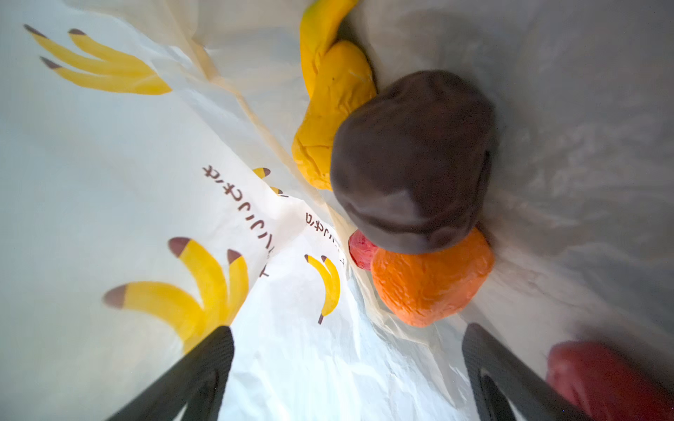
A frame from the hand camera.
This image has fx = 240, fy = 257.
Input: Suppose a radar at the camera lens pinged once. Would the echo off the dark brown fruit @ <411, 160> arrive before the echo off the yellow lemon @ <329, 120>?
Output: Yes.
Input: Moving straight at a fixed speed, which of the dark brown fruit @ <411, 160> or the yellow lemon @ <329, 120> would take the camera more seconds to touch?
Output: The yellow lemon.
